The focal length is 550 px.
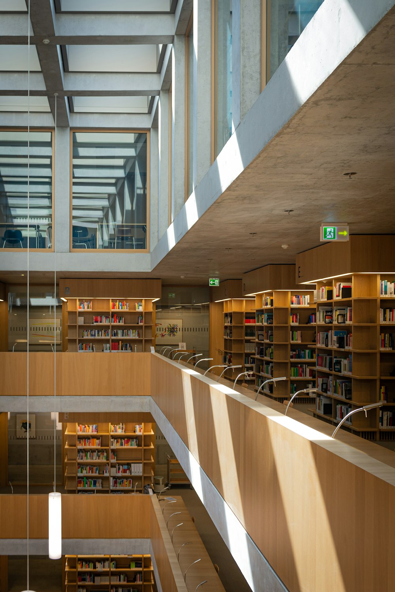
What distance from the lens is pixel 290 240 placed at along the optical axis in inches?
285

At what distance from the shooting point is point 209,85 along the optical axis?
5848 millimetres

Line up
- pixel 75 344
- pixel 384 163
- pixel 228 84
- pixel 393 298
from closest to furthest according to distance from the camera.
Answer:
pixel 384 163 → pixel 228 84 → pixel 393 298 → pixel 75 344

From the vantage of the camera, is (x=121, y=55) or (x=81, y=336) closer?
(x=121, y=55)

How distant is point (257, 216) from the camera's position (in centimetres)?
554

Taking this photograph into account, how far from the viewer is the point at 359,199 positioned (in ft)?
15.8

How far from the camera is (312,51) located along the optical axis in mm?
2488

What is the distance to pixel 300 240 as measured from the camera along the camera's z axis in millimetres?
7148

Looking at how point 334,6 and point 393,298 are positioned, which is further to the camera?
point 393,298

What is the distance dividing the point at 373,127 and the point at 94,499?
9.19 metres

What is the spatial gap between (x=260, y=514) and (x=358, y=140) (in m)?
2.47

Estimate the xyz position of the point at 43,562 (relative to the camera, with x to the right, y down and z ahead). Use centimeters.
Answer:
(-361, 623, 1287)

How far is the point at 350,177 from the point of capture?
4.02m

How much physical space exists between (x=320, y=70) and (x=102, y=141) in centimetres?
1010

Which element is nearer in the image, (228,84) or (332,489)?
(332,489)

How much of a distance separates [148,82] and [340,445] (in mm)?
8332

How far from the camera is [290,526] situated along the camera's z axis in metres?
3.14

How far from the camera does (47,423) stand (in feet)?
48.5

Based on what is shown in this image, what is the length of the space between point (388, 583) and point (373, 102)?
2.08 metres

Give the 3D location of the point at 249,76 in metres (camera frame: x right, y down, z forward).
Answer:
(0.37, -1.55, 3.89)

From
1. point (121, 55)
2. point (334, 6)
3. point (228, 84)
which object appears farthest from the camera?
point (121, 55)

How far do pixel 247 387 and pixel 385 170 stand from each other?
13.9ft

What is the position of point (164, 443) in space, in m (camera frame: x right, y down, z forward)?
(-0.91, 4.08, 15.20)
